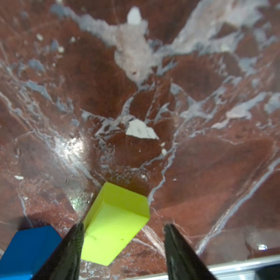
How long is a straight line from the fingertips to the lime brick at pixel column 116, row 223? Approximately 0.8 cm.
